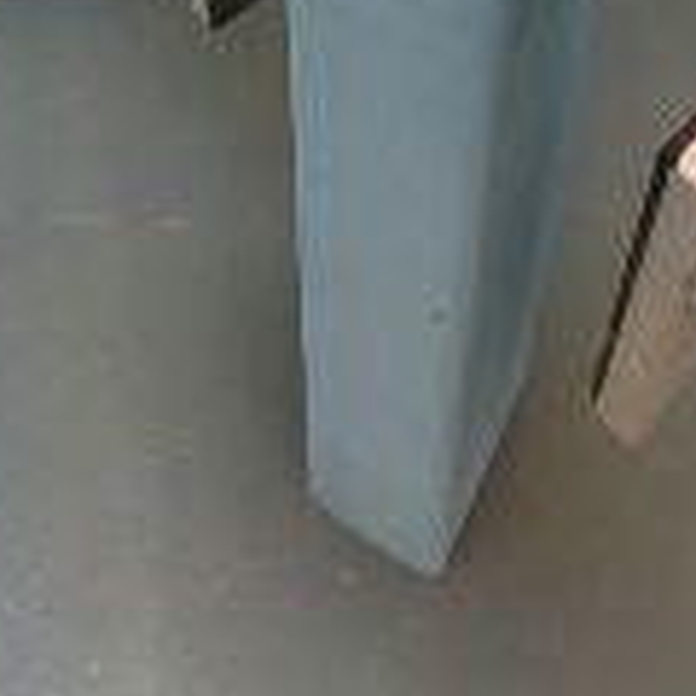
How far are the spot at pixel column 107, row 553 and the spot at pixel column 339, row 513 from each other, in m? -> 0.040 m.
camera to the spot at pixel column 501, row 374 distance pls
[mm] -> 145 mm.
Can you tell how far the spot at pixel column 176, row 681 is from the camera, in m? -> 0.145 m.
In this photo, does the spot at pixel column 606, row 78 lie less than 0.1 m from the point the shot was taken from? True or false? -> False.
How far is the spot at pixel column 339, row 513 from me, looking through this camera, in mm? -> 157 mm.
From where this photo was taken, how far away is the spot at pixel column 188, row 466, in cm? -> 16.4 cm.
